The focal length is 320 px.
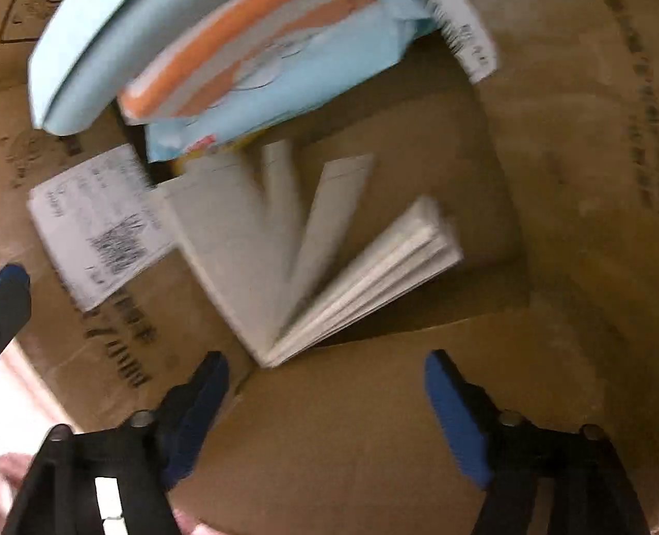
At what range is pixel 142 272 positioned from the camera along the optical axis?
0.197 m

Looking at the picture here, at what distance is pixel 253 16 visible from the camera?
9.7 cm

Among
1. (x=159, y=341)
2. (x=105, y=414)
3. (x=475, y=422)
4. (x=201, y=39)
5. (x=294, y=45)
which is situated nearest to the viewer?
(x=475, y=422)

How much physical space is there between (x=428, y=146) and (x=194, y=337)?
0.207m

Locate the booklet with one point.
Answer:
(323, 256)

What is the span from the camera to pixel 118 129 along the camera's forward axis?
7.68 inches

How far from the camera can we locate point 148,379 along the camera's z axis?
0.183 meters

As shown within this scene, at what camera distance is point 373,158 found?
0.185 meters

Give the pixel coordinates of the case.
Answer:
(117, 23)

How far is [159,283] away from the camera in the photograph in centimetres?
20.6

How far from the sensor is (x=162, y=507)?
0.044m

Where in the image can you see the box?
(607,178)

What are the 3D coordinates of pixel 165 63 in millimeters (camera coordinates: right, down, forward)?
(-70, -88, 102)

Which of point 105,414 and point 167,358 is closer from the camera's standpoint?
point 105,414

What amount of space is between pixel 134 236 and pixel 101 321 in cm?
6.6

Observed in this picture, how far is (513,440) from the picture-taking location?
2.47 inches

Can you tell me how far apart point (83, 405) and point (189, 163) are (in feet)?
0.577

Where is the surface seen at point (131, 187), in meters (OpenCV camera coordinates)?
(-0.148, -0.060, 0.199)

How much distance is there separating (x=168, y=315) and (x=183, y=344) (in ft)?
0.078

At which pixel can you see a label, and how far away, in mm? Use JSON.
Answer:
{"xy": [101, 225], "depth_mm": 178}

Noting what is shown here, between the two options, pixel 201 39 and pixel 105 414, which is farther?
pixel 105 414
